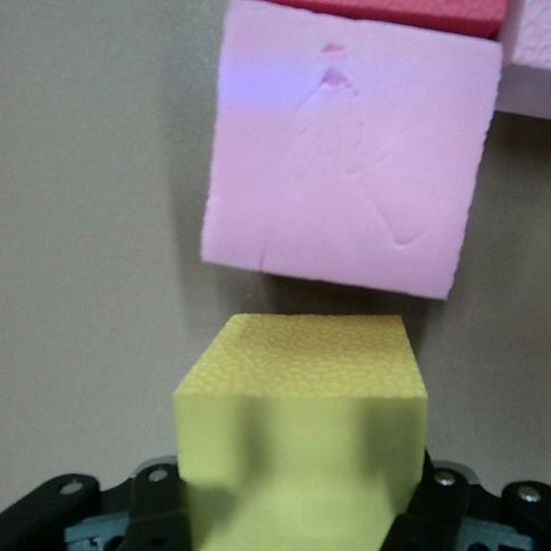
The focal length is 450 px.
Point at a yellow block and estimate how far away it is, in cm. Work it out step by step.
Location: (300, 410)
Opposite edges: (177, 432), (425, 432)
Span in the image = 425 - 177 = 248 px
Physical span ~ 5.9 cm
Distance from the camera = focal length * physical span / span in the image = 450 * 5.9 / 248 = 10.7 cm
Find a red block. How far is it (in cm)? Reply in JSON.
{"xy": [473, 17], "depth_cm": 9.8}
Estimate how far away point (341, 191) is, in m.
0.105
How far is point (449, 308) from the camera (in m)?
0.173
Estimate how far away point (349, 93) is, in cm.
10.1
